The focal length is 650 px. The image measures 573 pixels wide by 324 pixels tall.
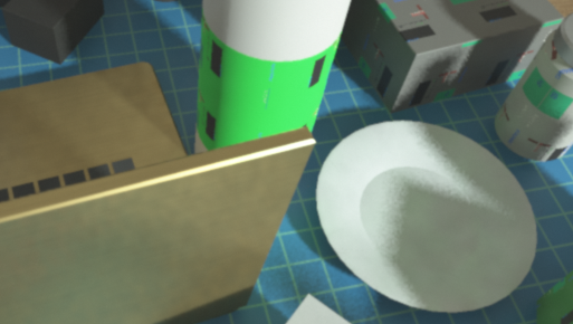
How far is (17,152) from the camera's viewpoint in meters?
0.481

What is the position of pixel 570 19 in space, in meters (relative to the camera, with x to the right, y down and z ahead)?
(0.205, -0.104, 0.494)

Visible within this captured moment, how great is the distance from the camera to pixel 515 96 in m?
0.543

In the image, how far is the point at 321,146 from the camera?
0.543 meters

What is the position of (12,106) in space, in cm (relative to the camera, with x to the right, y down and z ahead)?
(-22.2, -4.5, 50.5)

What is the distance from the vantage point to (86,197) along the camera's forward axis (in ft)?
0.755

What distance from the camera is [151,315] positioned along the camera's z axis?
383 mm

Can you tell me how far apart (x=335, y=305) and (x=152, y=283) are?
0.171 m

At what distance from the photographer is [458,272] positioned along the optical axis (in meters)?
0.488

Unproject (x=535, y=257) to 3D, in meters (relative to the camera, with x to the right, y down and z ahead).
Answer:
(0.188, 0.073, 0.513)

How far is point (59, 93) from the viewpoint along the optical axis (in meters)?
0.520

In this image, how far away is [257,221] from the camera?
12.35 inches

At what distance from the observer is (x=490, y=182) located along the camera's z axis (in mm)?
532
